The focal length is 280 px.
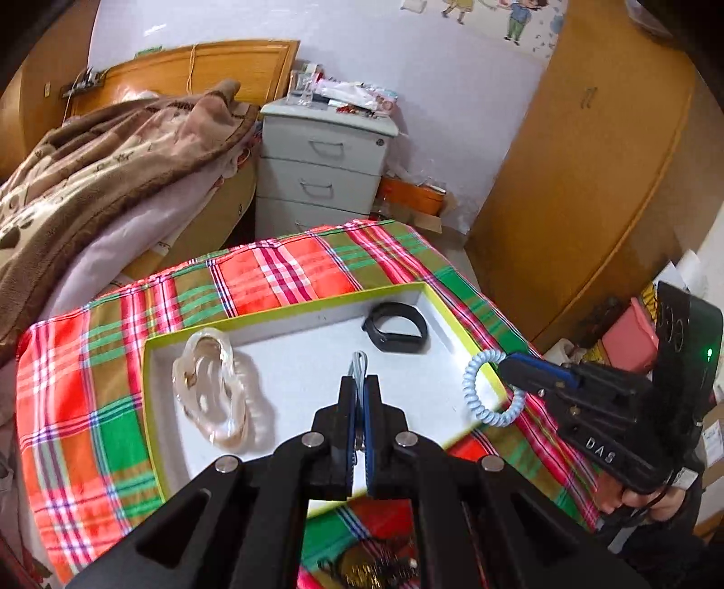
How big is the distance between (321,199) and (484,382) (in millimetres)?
771

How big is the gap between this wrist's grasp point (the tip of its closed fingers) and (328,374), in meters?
0.105

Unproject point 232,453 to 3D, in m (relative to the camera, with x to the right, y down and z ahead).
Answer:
(-0.089, 0.101, 0.166)

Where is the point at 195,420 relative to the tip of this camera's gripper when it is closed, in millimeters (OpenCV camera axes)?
(-101, 33, 13)

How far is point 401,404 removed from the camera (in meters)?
0.227

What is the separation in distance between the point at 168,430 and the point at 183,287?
145 millimetres

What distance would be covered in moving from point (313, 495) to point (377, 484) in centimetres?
1.7

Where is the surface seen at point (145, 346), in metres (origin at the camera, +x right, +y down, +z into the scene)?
(-0.164, 0.027, 0.168)

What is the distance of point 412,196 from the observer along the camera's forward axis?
105.6 cm

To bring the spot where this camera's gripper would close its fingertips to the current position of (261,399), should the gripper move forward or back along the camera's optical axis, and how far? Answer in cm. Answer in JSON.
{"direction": "forward", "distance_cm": 6.9}

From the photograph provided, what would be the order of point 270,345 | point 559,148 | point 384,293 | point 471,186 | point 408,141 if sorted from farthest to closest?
point 471,186 > point 408,141 > point 559,148 > point 384,293 > point 270,345

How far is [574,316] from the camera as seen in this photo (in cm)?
69.6

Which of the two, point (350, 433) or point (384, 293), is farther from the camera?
point (384, 293)

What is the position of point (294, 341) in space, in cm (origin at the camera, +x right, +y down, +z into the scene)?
(-5.6, 2.7, 24.2)

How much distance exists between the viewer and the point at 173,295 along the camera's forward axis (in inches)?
9.13

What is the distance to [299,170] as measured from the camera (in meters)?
0.762

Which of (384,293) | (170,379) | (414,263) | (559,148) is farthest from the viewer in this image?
(559,148)

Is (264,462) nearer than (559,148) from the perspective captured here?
Yes

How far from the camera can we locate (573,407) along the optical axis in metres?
0.114

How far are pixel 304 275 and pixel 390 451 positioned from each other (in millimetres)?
243

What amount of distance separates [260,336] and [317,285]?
0.285ft

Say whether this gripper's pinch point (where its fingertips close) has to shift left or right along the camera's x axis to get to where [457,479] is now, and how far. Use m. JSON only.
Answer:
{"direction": "right", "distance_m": 0.026}

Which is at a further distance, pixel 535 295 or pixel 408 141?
pixel 408 141

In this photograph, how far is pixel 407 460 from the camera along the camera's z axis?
0.067 metres

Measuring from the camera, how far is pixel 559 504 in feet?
0.588

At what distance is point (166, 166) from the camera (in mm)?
405

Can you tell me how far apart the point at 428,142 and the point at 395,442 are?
132.6cm
